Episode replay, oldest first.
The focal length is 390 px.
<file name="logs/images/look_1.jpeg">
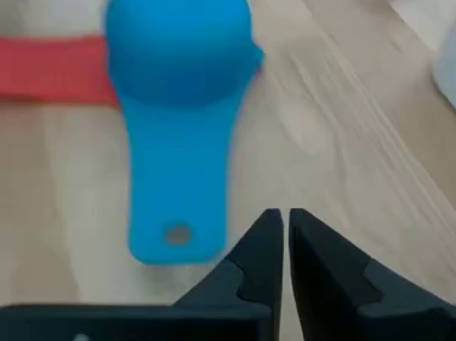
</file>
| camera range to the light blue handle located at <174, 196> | 141 millimeters |
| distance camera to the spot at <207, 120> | 159 millimeters |
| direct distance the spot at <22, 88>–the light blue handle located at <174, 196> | 83 millimeters |
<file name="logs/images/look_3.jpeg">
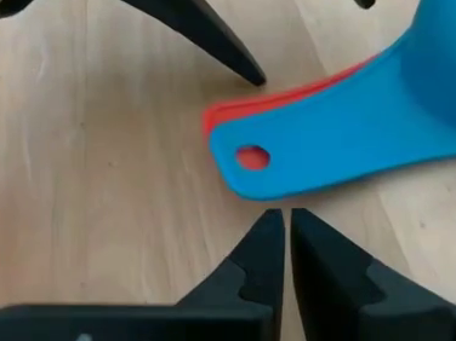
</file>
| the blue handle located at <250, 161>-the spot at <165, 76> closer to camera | the blue handle located at <250, 161> |
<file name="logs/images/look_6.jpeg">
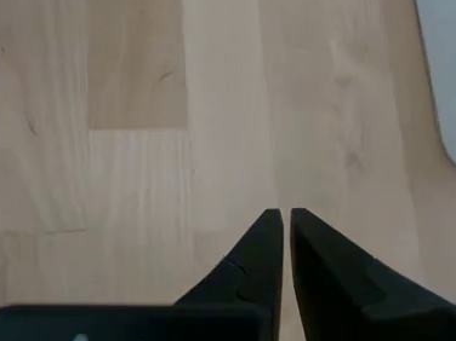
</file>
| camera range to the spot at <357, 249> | 79 millimeters |
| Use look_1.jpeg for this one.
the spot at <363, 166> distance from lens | 159 millimeters |
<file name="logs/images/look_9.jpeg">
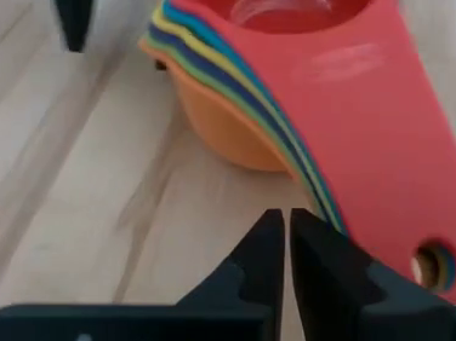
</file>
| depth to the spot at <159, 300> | 138 millimeters |
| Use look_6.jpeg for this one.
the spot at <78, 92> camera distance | 180 millimeters |
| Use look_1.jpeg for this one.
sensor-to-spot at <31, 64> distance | 172 millimeters |
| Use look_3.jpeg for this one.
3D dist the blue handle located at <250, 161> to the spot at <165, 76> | 54 millimeters |
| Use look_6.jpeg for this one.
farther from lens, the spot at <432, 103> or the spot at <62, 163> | the spot at <432, 103> |
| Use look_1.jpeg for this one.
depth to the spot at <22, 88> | 165 millimeters |
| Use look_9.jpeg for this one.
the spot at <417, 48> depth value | 185 millimeters |
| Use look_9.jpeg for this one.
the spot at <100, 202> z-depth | 159 millimeters |
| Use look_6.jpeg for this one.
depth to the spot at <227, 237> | 193 millimeters |
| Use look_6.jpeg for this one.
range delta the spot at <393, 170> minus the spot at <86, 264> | 69 millimeters |
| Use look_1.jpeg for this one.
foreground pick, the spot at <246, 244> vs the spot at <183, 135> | the spot at <246, 244> |
